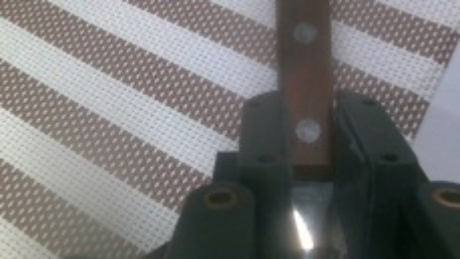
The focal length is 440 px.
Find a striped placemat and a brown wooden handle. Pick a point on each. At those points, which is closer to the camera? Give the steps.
Striped placemat: at (61, 49), depth ≈ 12.6 cm
Brown wooden handle: at (306, 81), depth ≈ 9.3 cm
Comparison: 9.3 < 12.6
Answer: brown wooden handle
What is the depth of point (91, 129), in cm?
11.6
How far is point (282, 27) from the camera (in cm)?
9.9
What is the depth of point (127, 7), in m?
0.130
